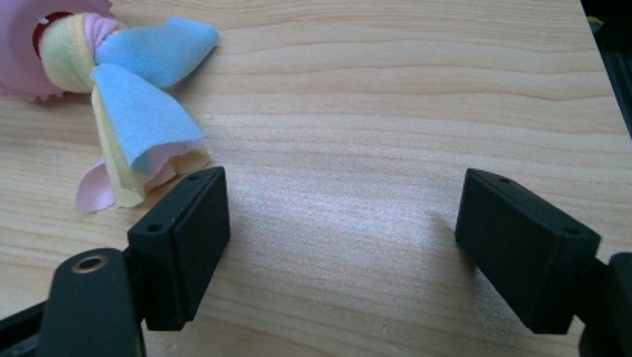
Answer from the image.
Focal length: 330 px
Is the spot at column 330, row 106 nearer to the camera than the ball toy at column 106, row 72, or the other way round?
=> The ball toy at column 106, row 72.
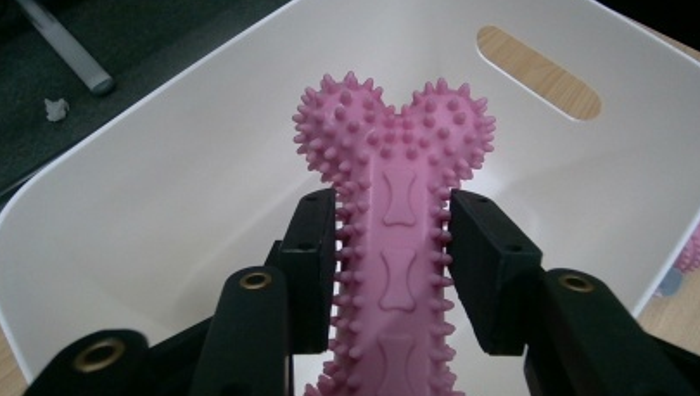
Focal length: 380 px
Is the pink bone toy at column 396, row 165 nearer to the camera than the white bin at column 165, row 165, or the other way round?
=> The pink bone toy.
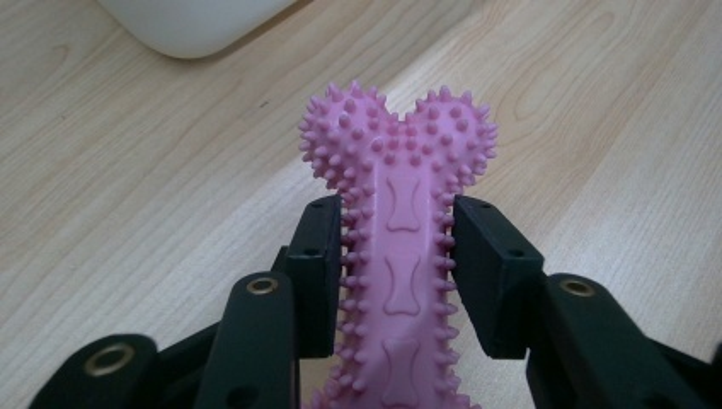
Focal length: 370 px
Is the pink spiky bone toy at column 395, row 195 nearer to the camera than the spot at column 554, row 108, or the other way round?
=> The pink spiky bone toy at column 395, row 195.
